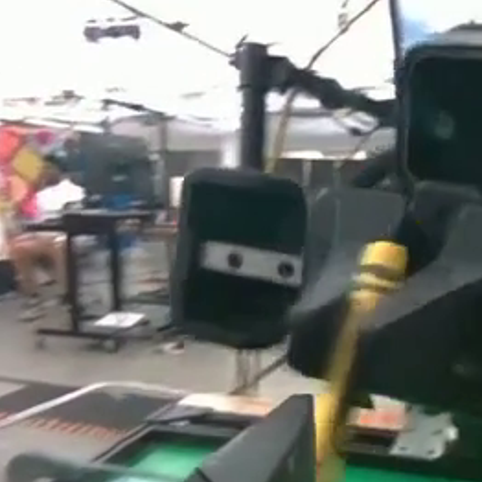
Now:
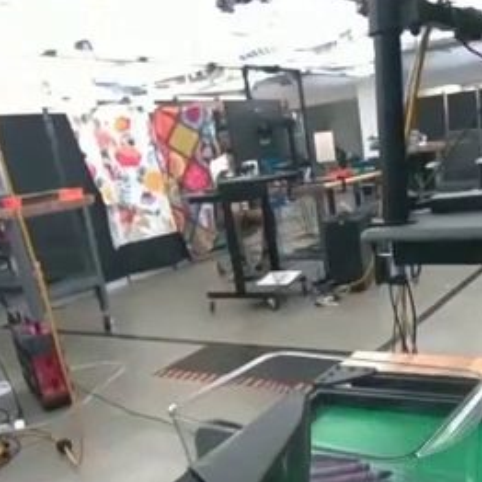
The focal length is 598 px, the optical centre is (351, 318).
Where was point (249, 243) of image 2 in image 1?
[90, 281]
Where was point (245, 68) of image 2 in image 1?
[106, 102]
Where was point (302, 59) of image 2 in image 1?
[169, 103]
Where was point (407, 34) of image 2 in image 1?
[274, 93]
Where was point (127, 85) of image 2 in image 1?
out of view
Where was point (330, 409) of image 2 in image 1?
[160, 446]
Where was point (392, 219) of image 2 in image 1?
hidden
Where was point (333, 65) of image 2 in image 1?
[200, 114]
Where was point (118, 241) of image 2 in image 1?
out of view
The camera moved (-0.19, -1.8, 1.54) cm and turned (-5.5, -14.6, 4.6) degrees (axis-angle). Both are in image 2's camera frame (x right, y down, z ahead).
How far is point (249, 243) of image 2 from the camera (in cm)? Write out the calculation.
In image 1: (90, 281)
Lens distortion: small
Without the rotation = (90, 281) rotated by (5.5, 14.6, -4.6) degrees = (251, 241)
Parallax in x = 251 - 249 = 2 px, too small to triangulate
Estimated depth: about 524.0 cm
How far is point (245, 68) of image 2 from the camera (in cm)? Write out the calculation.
In image 1: (106, 102)
Lens distortion: small
Without the rotation = (106, 102) rotated by (5.5, 14.6, -4.6) degrees = (247, 67)
Parallax in x = 247 - 245 = 2 px, too small to triangulate
Estimated depth: about 530.1 cm
